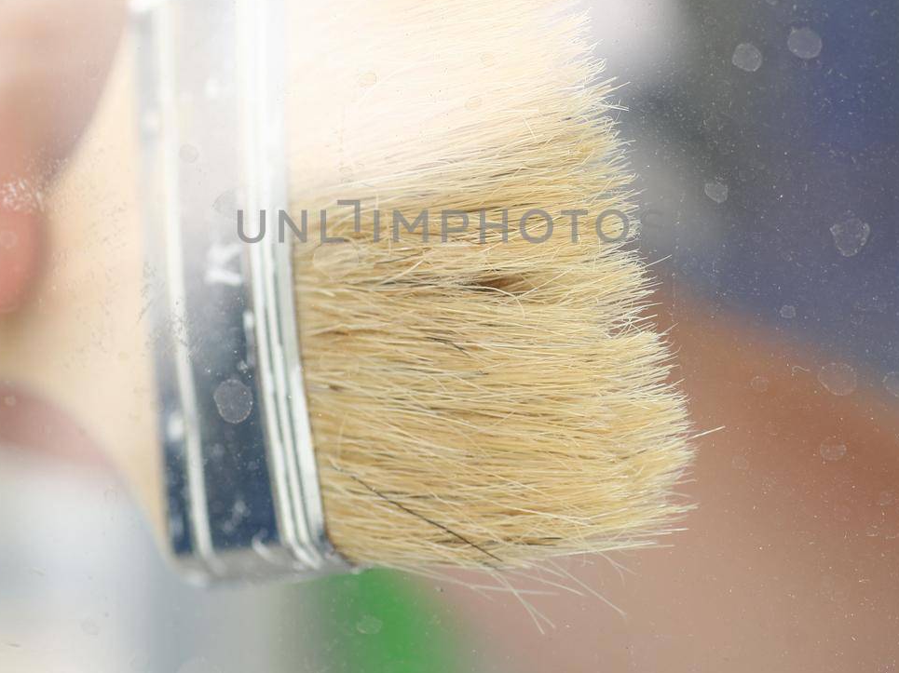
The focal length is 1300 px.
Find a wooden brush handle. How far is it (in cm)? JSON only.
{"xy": [83, 303], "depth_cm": 15.7}
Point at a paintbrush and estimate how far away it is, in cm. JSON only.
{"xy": [359, 259], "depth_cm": 14.8}
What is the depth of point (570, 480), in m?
0.150
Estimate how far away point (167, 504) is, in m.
0.153
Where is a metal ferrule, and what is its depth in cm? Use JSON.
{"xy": [224, 272], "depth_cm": 14.9}
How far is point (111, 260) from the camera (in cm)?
15.6
